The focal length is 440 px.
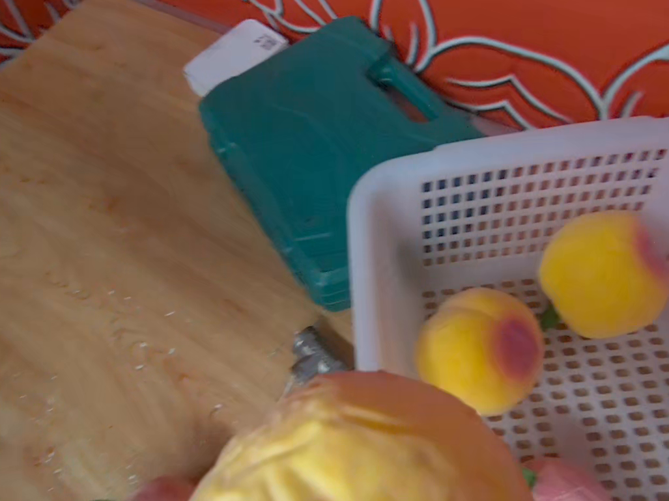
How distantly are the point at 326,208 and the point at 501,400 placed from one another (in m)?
0.20

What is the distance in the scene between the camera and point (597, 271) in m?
0.27

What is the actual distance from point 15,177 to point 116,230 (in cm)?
15.9

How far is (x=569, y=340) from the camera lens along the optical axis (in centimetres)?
33.5

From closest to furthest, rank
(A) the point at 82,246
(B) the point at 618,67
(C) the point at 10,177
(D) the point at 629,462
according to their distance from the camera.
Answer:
(D) the point at 629,462
(B) the point at 618,67
(A) the point at 82,246
(C) the point at 10,177

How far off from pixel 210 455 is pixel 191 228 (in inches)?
8.27

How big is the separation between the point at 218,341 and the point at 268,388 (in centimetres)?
6.8

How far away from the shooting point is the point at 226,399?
36.0 cm

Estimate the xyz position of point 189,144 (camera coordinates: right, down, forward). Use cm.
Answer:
(-15.9, -10.8, 51.6)

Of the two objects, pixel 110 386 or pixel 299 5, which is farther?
pixel 299 5

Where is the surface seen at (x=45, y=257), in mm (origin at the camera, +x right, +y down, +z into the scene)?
(-289, 9, 466)

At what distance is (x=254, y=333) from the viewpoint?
388 mm

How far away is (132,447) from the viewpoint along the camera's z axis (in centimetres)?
35.6

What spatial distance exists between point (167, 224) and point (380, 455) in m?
0.43

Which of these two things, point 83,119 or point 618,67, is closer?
point 618,67

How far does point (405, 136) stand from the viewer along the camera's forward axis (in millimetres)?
389

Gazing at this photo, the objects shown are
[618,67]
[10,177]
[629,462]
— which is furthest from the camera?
[10,177]

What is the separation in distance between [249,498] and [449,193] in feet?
0.86

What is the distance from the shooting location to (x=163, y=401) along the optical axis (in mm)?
373

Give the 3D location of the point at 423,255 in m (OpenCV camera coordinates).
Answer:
(0.070, 0.004, 0.338)

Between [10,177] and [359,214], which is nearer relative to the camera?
[359,214]

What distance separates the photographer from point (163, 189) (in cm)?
48.8

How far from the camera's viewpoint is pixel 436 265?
345mm
